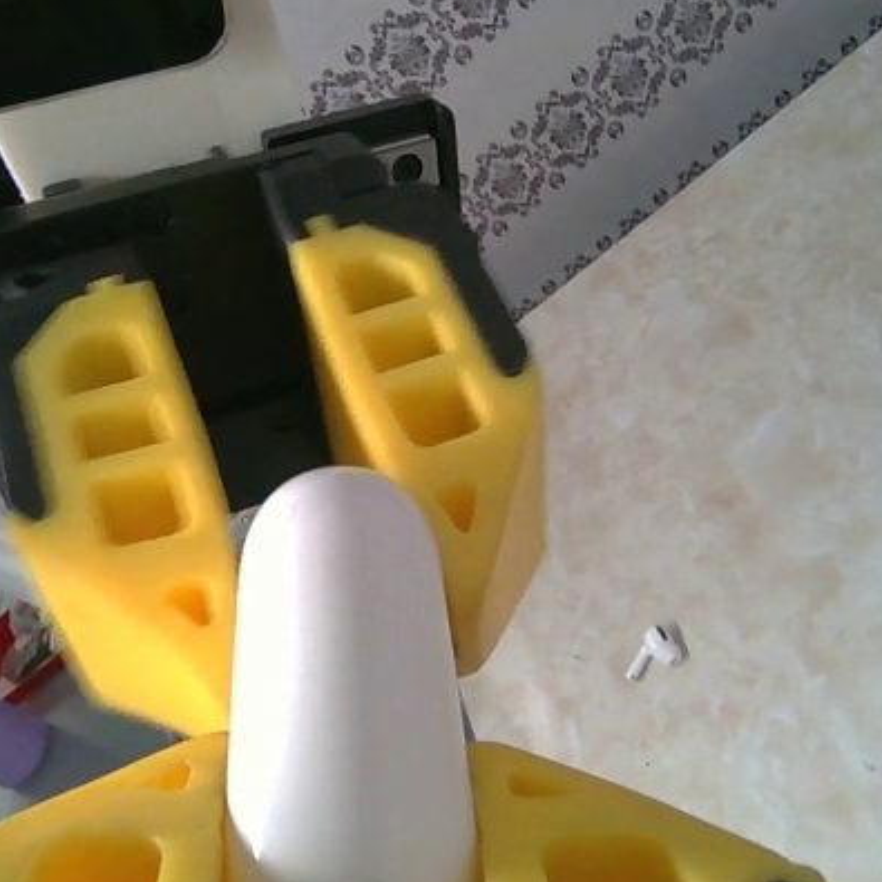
Along the camera's viewing axis, the white plastic earbud @ (662, 646) is 46.0 cm out.
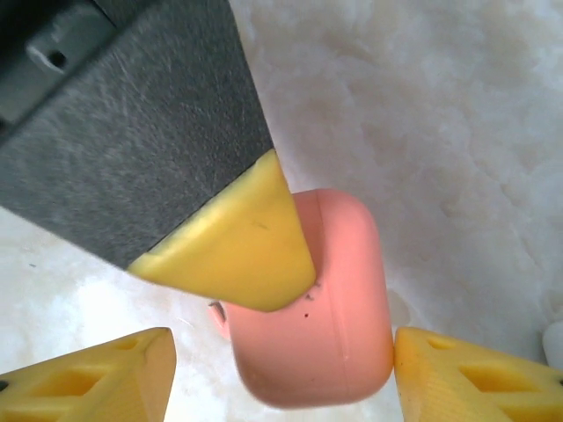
Along the camera's viewing axis, the pink charging case @ (321, 351) is 8.6 cm out.
